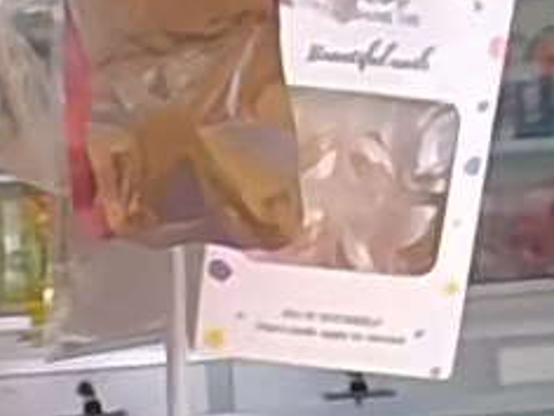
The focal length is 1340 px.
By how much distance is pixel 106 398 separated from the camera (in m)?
1.77

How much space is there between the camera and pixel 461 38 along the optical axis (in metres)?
0.34

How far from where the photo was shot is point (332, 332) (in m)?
0.36

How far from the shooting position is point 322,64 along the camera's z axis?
1.122 feet

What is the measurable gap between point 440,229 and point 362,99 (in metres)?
0.04

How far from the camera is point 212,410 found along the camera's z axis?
1810 mm

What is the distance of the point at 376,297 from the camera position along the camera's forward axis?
0.36m

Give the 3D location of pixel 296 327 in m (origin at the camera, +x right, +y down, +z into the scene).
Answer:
(0.005, 0.031, 0.356)

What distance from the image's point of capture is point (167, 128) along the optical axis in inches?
11.69

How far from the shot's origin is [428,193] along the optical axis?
355mm

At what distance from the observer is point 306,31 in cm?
33.9

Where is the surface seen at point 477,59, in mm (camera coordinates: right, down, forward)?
(50, -37, 346)

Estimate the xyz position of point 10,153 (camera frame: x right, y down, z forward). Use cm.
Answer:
(-6.9, -1.4, 34.1)
